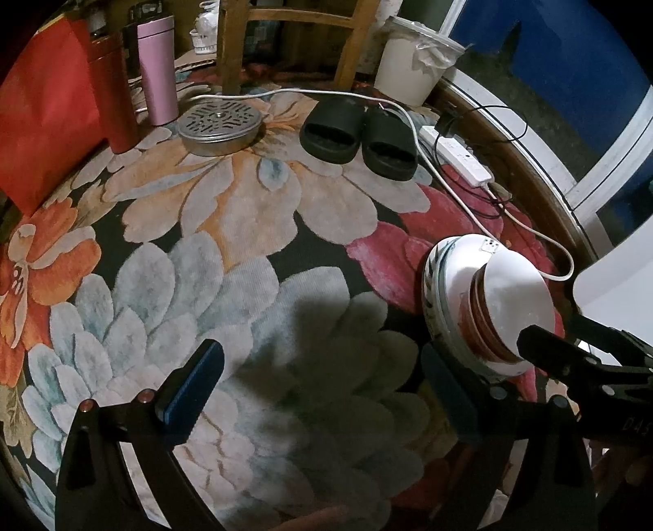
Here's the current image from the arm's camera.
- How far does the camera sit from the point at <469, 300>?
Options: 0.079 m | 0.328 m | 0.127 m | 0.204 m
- 0.204 m
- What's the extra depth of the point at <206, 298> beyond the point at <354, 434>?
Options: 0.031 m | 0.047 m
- 0.031 m
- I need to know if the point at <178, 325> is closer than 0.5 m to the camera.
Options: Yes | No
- Yes
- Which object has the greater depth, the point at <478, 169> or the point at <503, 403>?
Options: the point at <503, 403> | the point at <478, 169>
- the point at <478, 169>
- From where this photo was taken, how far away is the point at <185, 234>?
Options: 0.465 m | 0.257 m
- 0.257 m
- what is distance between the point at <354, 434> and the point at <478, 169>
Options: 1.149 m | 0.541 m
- 0.541 m
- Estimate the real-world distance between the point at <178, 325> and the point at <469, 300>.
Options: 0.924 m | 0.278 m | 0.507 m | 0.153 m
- 0.278 m
